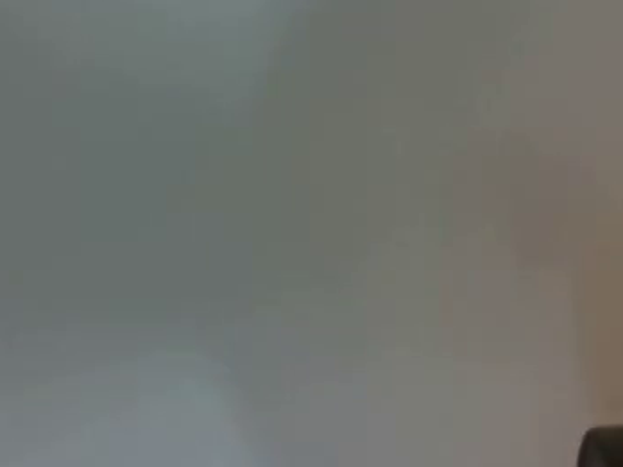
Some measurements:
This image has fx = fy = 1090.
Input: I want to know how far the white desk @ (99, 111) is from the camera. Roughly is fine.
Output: About 0.13 m.
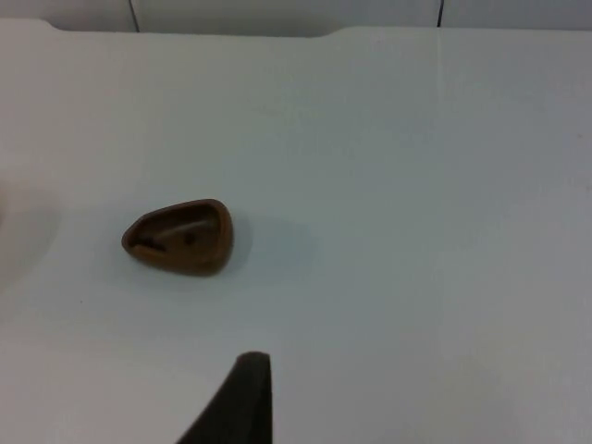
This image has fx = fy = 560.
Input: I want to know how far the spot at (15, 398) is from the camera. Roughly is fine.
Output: About 0.42 m.
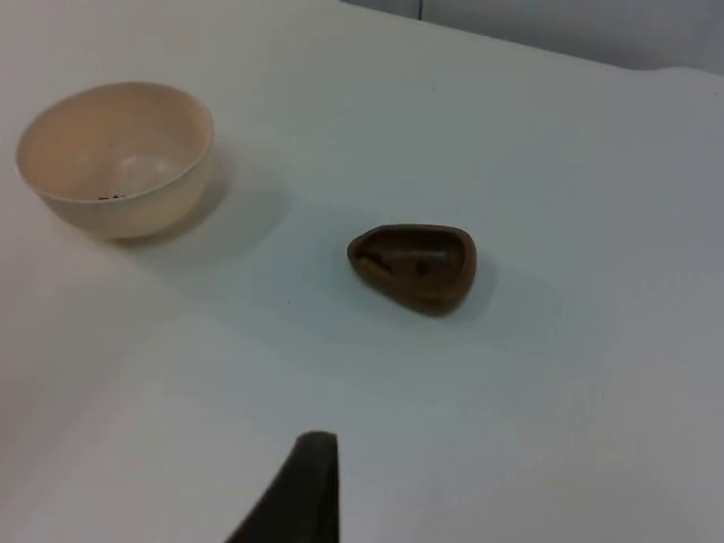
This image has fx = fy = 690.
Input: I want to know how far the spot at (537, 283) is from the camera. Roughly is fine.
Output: About 0.51 m.
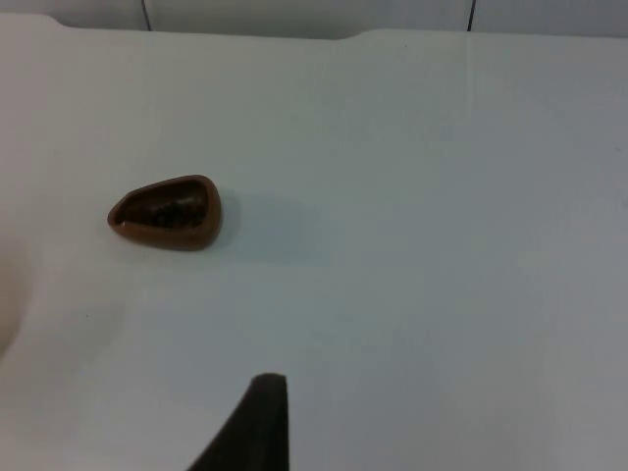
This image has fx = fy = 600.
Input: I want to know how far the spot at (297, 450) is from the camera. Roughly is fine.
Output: About 0.39 m.
